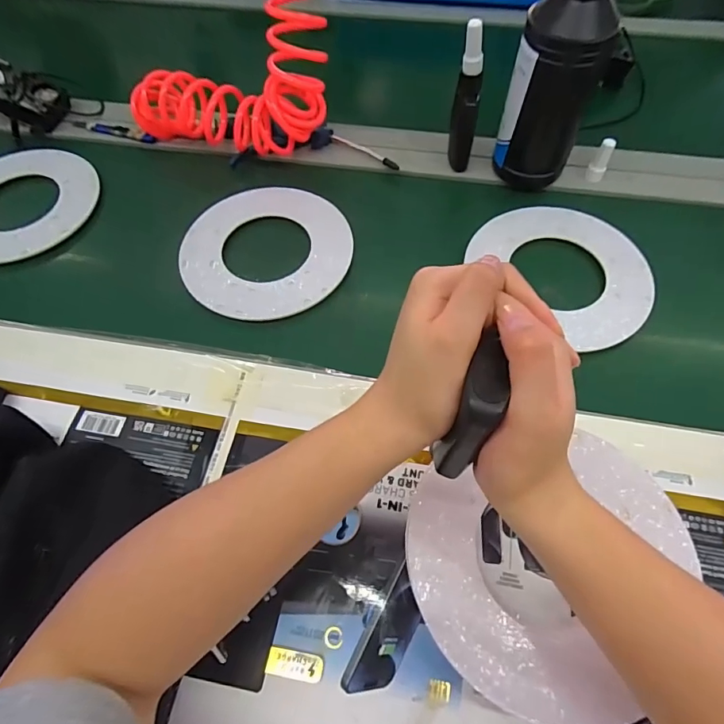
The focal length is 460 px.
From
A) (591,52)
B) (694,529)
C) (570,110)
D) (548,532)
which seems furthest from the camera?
(570,110)

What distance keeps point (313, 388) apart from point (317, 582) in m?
0.171

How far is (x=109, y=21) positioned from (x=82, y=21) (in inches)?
2.66

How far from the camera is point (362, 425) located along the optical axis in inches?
9.30

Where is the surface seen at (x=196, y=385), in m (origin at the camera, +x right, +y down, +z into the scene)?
(-0.161, 0.023, 0.449)

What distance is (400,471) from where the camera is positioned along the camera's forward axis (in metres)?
0.404

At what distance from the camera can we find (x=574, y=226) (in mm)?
524

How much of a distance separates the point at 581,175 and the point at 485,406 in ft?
1.605

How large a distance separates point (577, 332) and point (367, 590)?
0.317 meters

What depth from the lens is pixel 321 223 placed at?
537 mm

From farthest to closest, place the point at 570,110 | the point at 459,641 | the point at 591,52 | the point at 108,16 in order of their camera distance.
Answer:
the point at 108,16, the point at 570,110, the point at 591,52, the point at 459,641

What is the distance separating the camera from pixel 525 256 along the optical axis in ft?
1.674

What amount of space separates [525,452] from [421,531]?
15.5 cm

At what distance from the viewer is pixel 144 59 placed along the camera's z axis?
1274mm

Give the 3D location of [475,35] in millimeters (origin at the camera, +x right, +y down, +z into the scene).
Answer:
(115, -329, 464)

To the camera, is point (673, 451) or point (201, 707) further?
point (673, 451)

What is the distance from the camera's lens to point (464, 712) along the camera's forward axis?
1.048 feet

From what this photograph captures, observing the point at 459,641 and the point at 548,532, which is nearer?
the point at 548,532

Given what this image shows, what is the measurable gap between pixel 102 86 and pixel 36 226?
936mm

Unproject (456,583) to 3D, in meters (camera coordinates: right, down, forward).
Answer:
(0.065, 0.152, 0.317)

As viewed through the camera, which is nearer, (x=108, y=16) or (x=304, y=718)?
(x=304, y=718)

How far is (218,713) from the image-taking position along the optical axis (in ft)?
1.065

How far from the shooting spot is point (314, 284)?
501 mm
